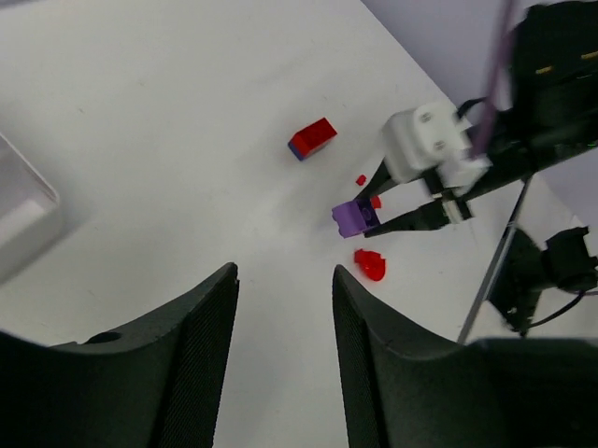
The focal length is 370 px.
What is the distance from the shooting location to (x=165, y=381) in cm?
7.3

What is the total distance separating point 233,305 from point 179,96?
0.403m

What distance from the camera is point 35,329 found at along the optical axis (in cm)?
31.8

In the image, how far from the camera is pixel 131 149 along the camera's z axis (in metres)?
0.415

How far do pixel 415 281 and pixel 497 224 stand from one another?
262 millimetres

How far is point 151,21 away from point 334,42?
31.4 cm

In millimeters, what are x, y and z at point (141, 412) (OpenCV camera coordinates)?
(-27, 33, 63)

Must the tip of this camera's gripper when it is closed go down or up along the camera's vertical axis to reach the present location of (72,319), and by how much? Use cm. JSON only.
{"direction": "down", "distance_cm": 6.8}

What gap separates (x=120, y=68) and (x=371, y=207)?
0.350m

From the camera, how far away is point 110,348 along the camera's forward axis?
0.205ft

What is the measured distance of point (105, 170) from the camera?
15.50 inches

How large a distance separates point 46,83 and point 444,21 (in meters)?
0.696

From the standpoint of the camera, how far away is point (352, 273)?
0.492 metres

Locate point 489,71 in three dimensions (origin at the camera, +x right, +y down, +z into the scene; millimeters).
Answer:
(385, -312, 728)

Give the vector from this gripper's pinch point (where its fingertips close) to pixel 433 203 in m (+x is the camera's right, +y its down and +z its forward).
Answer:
(0.108, -0.035, 0.127)

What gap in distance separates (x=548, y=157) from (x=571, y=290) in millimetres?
391

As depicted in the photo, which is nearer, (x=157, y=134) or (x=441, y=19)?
(x=157, y=134)

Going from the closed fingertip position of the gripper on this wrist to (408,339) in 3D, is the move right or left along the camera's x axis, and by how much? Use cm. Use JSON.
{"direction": "right", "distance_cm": 2.9}

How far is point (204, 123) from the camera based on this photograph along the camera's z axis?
47.1 cm

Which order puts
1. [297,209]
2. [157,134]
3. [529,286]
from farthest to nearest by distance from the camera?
[529,286] > [297,209] > [157,134]

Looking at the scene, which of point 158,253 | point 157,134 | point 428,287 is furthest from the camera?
point 428,287

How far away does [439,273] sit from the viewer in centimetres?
56.8

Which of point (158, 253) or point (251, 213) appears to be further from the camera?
point (251, 213)

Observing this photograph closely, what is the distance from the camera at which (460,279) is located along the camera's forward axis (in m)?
0.584

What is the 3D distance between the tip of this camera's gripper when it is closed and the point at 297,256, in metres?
0.315

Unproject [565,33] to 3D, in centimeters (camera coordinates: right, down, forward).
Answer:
(15.6, -11.3, 21.1)

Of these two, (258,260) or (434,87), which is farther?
(434,87)
